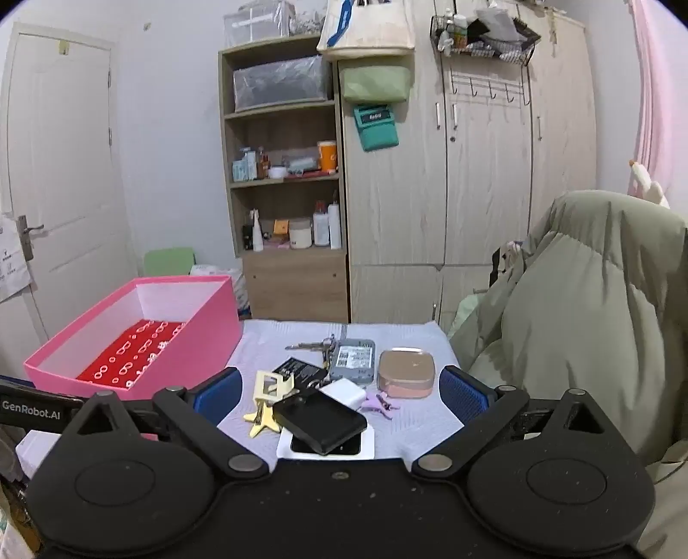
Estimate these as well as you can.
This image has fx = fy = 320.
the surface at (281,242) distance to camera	1.37 metres.
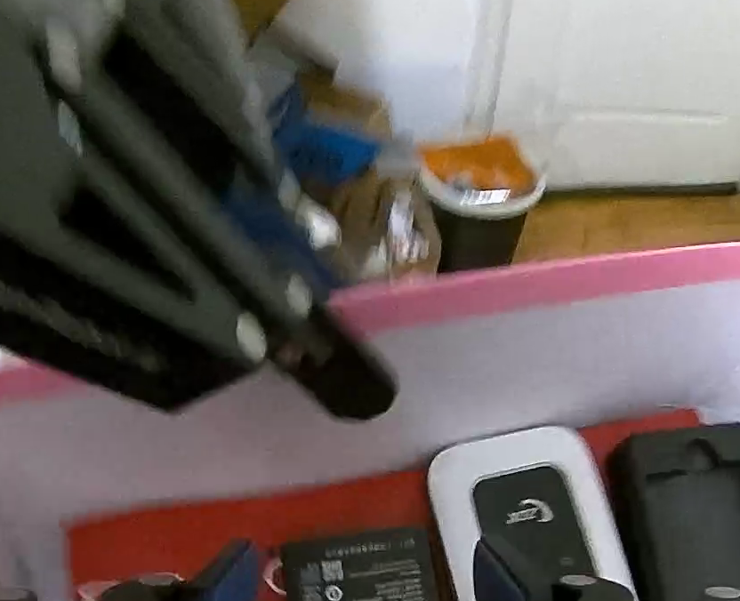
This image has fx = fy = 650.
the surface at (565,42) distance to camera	1.19 metres.
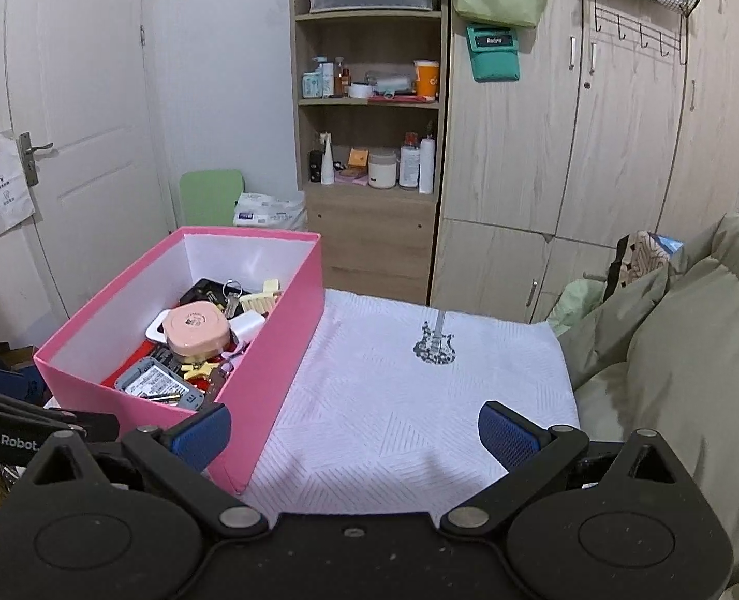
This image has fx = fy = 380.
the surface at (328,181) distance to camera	1.29 metres.
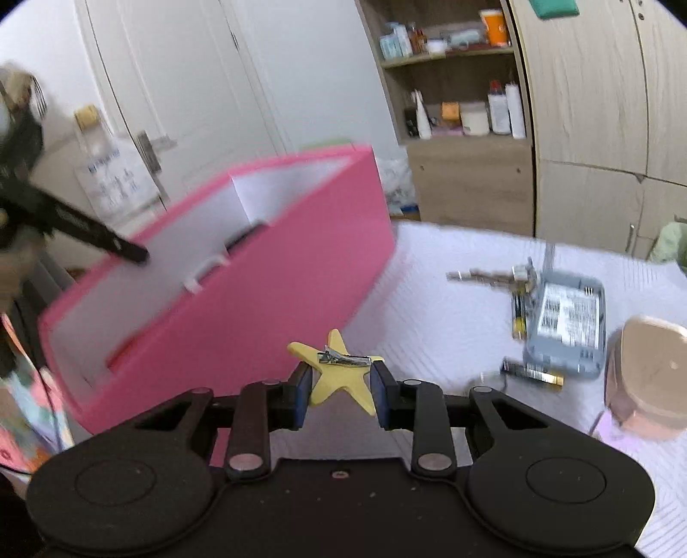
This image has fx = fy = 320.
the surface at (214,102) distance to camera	1.24 metres.
